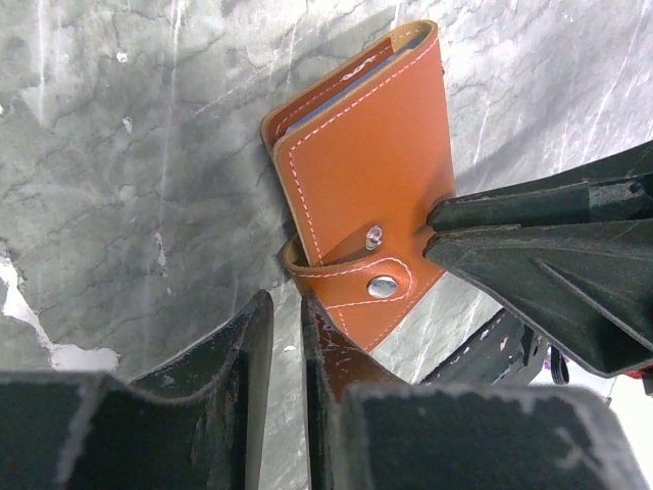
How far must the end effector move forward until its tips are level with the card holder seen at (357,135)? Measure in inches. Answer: about 1.1 in
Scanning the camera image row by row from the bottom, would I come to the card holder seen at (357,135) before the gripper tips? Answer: no
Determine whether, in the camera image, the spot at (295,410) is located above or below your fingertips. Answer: below
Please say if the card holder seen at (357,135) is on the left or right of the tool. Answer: right
